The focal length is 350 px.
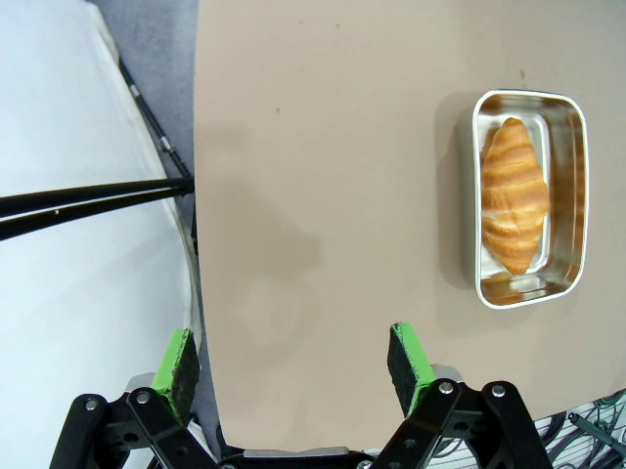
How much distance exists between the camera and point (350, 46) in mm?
284

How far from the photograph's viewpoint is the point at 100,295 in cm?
67.1

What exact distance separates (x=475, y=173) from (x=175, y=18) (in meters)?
1.21

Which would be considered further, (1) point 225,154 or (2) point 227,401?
(2) point 227,401

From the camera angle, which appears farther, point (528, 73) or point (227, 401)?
point (227, 401)

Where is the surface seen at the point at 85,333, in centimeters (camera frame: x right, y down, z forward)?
(-43.9, 18.3, 60.0)

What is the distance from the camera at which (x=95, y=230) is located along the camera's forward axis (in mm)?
706

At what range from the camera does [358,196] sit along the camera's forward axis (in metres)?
0.31

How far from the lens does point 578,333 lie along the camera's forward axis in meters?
0.34

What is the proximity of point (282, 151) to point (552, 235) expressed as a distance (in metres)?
0.29

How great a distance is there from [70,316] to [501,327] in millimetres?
704

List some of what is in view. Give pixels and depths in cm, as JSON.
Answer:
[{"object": "golden-brown ridged croissant roll", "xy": [513, 195], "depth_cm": 26.5}]

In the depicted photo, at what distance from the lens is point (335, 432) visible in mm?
360

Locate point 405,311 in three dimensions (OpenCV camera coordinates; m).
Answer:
(0.097, 0.067, 0.331)

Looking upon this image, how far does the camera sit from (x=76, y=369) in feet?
1.79

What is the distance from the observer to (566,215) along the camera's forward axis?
286mm

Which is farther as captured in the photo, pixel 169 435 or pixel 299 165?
pixel 299 165

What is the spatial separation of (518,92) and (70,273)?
76.1 centimetres
